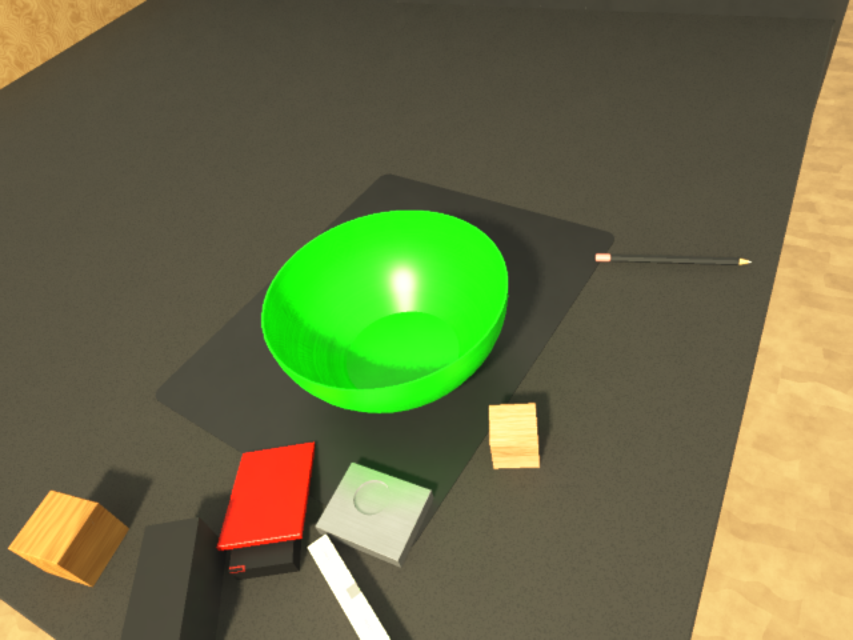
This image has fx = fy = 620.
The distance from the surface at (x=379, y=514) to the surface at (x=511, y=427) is 4.9 in.
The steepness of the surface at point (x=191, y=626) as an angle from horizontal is 90 degrees.
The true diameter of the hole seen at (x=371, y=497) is 1.2 in.
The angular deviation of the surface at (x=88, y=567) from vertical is 0 degrees.
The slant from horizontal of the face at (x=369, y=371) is 0 degrees.
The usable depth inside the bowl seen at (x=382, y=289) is 3.5 in.
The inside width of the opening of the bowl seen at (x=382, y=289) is 8.5 in.
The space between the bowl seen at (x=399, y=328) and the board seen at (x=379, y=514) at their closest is 1.7 in.
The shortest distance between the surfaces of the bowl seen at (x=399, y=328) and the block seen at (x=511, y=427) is 1.1 in.
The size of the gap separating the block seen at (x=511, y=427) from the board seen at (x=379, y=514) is 2.2 in.
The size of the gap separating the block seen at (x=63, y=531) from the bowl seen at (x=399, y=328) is 7.1 in.
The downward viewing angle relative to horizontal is 47 degrees.
